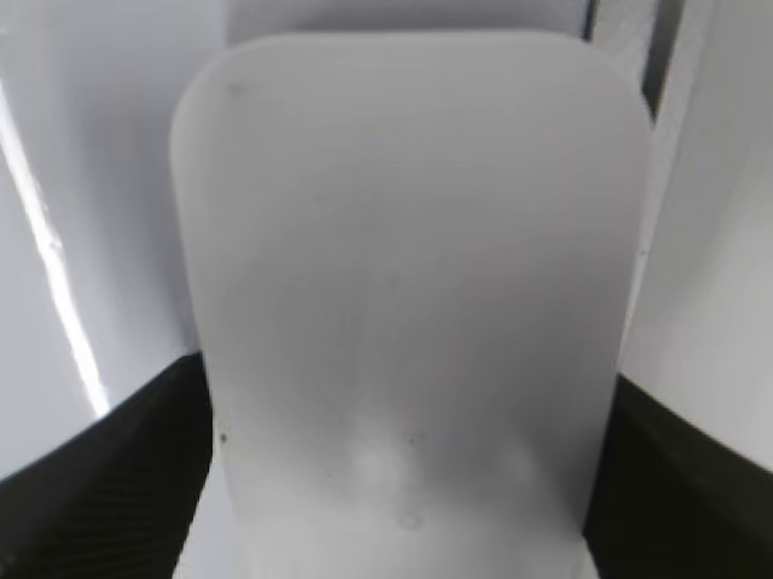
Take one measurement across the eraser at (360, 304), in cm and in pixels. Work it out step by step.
Physical size ≈ 6.8 cm
Opposite edges: (193, 304), (626, 304)
Size in the image = 626 - 193 = 433 px
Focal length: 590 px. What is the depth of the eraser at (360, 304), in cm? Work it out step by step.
Distance = focal length × physical size / size in the image = 590 × 6.8 / 433 = 9.3 cm
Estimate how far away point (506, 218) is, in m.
0.084
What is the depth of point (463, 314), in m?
0.089
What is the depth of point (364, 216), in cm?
8.4
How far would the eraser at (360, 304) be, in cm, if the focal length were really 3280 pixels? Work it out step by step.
Distance = focal length × physical size / size in the image = 3280 × 6.8 / 433 = 51.5 cm
